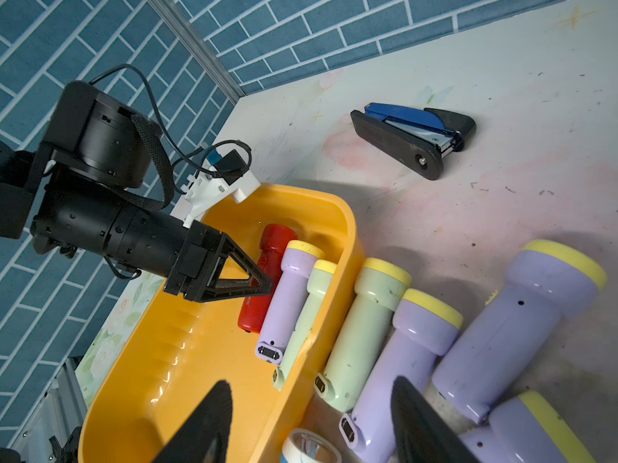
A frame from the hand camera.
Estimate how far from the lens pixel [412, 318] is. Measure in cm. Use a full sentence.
Measured from the camera, pixel [412, 318] is 19.6 centimetres away.

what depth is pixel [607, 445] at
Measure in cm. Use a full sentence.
Pixel [607, 445] lies at roughly 15.2 centimetres from the camera.

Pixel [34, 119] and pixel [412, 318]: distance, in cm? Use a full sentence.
Pixel [34, 119] and pixel [412, 318] sit about 69.6 centimetres from each other.

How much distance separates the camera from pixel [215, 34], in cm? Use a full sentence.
Seen from the camera, pixel [215, 34] lies at a depth of 63.4 centimetres.

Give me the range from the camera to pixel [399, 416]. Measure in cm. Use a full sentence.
The range from the camera to pixel [399, 416] is 8.3 centimetres.

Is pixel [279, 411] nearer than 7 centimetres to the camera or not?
No.

